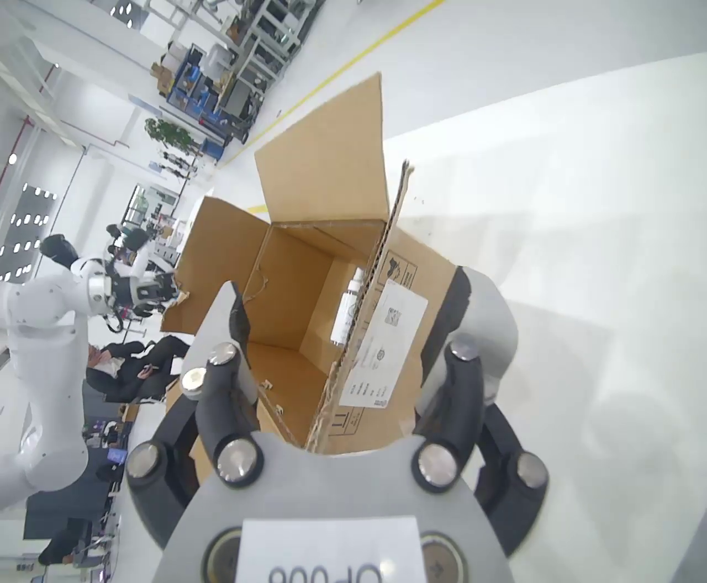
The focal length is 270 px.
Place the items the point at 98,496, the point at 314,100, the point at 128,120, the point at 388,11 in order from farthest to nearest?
the point at 128,120 > the point at 98,496 > the point at 314,100 > the point at 388,11

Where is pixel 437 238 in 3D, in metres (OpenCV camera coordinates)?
(0.137, -0.062, 0.392)

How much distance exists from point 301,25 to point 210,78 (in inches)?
71.32

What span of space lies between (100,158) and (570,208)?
8190mm

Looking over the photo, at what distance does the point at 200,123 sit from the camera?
5.03 meters

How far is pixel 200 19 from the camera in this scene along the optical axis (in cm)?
396.1

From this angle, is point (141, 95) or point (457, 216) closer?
point (457, 216)

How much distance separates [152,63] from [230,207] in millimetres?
6901

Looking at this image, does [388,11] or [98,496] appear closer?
[388,11]

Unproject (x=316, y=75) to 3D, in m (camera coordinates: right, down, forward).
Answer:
(-0.348, -2.392, 2.997)

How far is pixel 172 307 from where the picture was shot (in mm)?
412

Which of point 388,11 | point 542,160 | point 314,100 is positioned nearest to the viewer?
point 542,160

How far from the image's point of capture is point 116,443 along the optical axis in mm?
4267

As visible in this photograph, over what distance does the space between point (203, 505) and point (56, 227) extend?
8.11 m

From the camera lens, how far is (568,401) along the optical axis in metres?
0.23

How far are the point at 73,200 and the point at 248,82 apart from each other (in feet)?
15.22

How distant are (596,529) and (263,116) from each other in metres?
5.12

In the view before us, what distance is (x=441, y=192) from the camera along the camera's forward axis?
41.2 cm

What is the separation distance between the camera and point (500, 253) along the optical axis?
0.32 meters

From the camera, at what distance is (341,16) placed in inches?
121.39

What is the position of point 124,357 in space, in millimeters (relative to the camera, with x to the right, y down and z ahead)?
(-1928, 677, 2209)

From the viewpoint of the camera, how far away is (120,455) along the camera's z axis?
164.52 inches

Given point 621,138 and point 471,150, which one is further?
point 471,150
